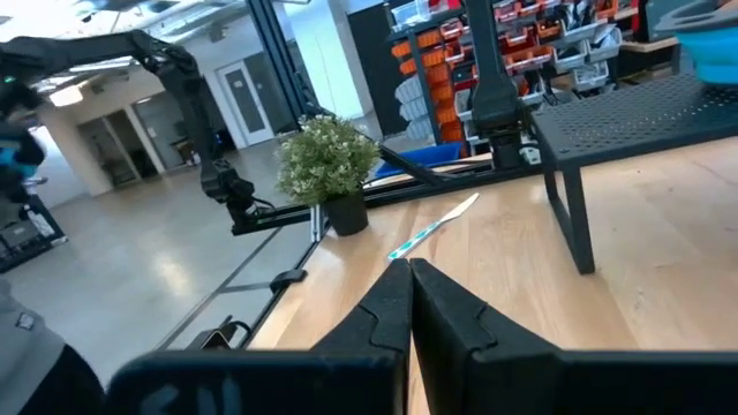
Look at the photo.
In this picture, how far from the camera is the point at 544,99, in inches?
Looks like 83.7 inches.
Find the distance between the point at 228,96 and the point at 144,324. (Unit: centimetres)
About 337.1 centimetres.
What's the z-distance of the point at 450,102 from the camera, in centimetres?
I'd estimate 260.5 centimetres.
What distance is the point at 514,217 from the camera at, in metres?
Roughly 0.557 metres.
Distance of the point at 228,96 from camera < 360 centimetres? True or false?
false
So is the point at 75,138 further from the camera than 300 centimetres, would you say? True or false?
true
